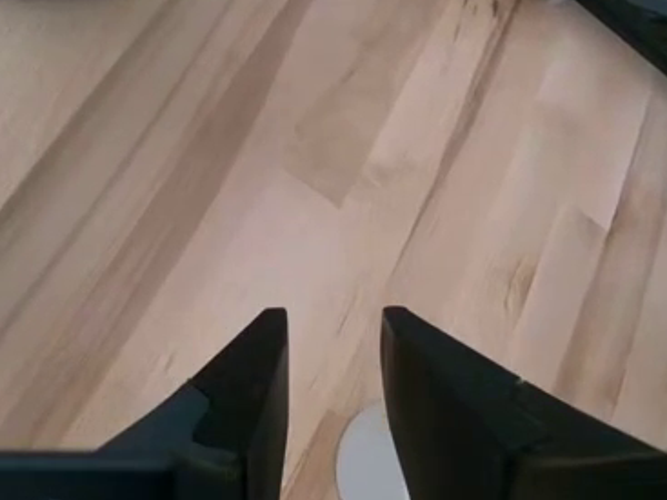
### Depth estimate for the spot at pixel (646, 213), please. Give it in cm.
Approximately 46 centimetres.

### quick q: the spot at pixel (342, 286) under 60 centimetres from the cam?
Yes

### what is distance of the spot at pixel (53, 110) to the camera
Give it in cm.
Depth: 25 centimetres.

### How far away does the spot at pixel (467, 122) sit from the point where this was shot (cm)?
It's roughly 40 centimetres from the lens.

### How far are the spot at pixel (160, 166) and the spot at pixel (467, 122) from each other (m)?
They're about 0.21 metres apart.

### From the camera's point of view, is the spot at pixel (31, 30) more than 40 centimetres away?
No

